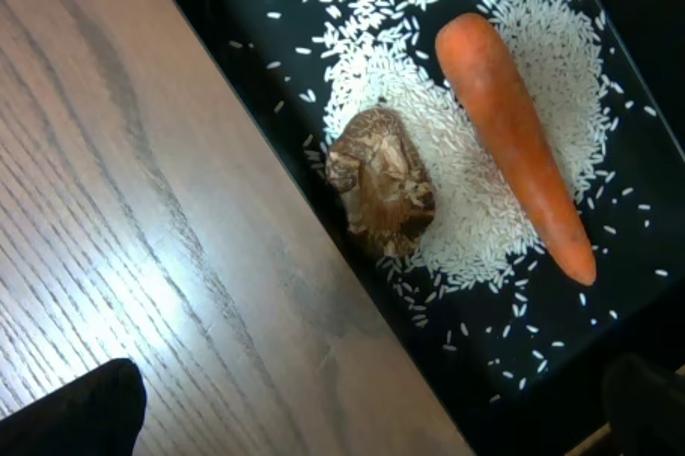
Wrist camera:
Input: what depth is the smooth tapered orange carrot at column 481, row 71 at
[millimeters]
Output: 210 mm
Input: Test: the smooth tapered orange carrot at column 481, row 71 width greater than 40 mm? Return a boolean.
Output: False
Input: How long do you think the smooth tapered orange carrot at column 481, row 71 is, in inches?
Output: 5.4 in
